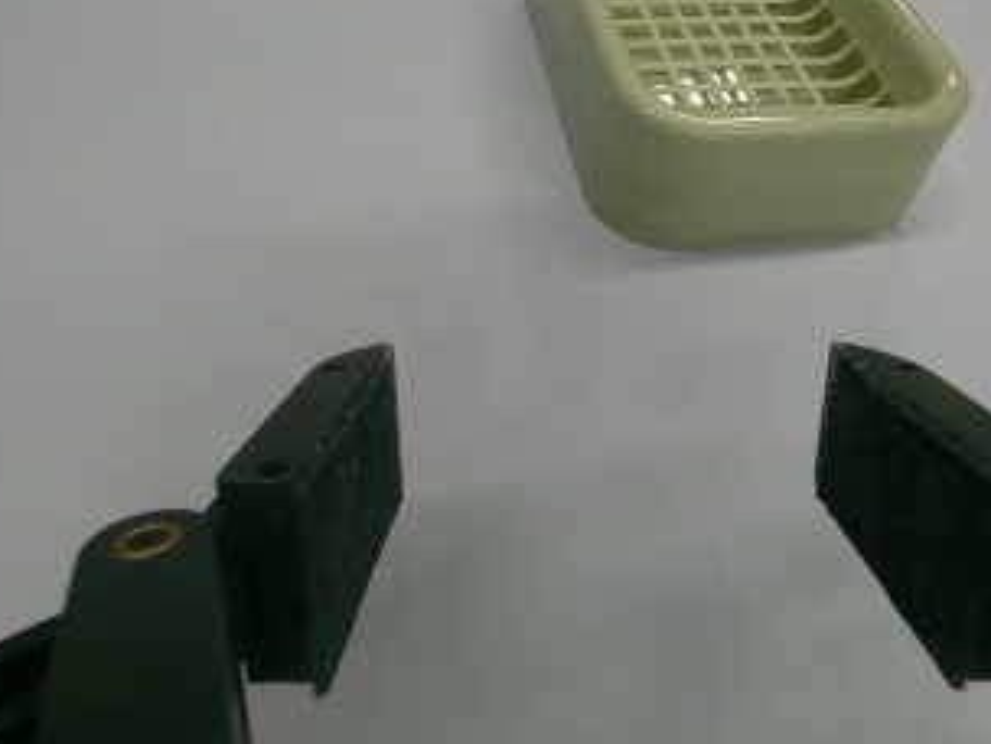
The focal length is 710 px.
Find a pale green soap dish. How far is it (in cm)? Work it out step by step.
Pixel: (761, 89)
Edge pixels: (559, 104), (966, 104)
Size in pixels = 966 - 559 = 407 px
True size ≈ 9.3 cm
Distance = focal length * true size / size in pixels = 710 * 9.3 / 407 = 16.2 cm
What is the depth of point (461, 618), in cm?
11.5
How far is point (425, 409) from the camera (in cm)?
13.6
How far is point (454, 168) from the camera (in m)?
0.17
